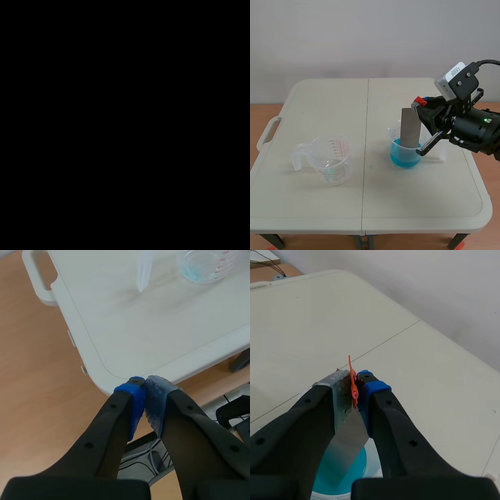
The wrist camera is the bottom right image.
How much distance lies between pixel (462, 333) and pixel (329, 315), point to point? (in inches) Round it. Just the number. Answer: 15
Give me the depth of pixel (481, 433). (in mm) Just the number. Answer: 333
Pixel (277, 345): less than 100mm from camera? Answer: no
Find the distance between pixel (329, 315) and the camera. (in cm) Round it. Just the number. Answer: 42
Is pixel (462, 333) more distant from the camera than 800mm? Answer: no
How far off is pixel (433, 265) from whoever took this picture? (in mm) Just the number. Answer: 548
